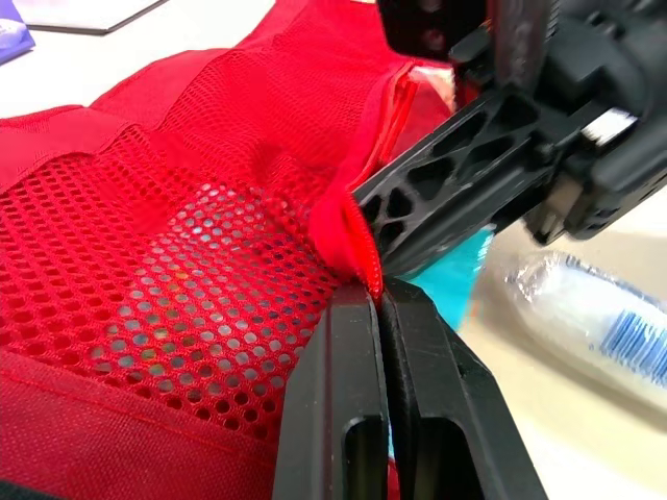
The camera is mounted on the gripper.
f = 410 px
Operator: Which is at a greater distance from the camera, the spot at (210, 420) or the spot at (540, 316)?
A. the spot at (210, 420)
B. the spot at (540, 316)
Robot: B.
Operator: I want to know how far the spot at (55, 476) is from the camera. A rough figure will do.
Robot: 3 in
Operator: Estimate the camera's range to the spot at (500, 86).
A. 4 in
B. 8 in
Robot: A.
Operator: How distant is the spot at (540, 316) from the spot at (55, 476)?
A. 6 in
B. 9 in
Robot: A.
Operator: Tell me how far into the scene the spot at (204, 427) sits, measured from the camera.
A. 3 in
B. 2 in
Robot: A.
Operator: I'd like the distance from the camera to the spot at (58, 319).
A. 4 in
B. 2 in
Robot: A.
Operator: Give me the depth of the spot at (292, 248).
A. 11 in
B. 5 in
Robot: B.
